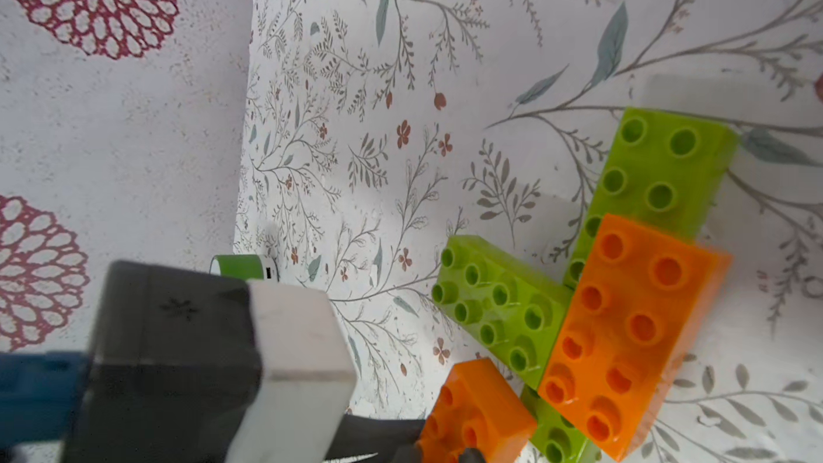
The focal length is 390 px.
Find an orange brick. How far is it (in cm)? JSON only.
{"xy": [651, 279], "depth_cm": 10.7}
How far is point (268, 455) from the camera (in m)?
0.08
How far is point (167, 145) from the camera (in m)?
0.57
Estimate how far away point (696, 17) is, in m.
0.14
